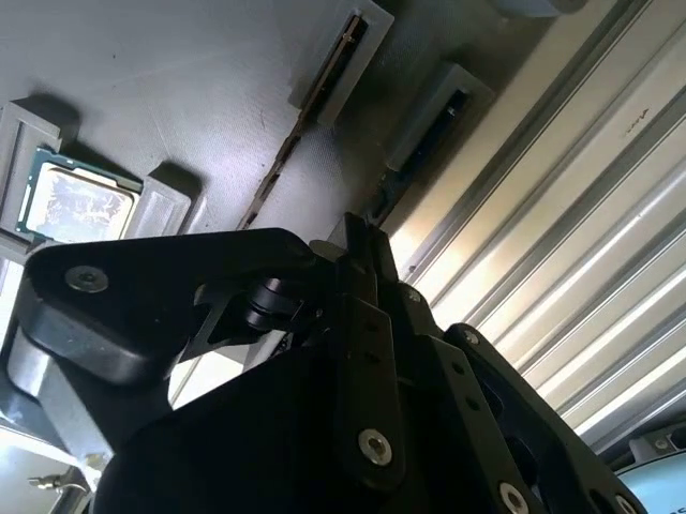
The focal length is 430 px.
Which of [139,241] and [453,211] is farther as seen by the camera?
[453,211]

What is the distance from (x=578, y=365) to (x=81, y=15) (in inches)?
9.95

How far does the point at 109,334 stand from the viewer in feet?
0.221

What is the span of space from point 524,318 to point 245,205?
0.446ft

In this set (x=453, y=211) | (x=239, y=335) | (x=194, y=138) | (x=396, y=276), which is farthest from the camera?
(x=453, y=211)

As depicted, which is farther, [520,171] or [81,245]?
[520,171]

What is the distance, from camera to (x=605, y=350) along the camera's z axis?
0.206 m

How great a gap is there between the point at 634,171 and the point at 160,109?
17.8cm

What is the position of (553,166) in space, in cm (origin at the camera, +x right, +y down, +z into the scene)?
(8.1, -3.5, 16.2)

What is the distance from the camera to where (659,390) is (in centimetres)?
21.9

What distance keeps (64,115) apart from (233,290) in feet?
0.341

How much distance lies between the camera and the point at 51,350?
0.068 meters

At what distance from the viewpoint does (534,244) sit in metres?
0.179

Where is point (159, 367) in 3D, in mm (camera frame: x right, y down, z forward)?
(-30, 19, 70)

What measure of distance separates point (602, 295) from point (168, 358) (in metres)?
0.190

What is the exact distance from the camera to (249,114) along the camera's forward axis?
14.7cm

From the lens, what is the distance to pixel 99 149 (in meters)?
0.153

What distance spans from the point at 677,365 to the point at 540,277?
0.313ft

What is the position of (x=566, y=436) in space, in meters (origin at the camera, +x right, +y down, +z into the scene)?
(0.048, 0.039, 0.090)

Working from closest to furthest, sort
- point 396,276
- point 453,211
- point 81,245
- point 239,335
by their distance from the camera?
point 81,245, point 239,335, point 396,276, point 453,211

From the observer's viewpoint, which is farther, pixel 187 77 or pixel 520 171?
pixel 520 171

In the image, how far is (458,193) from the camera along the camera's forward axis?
168mm

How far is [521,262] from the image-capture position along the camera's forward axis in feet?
0.600
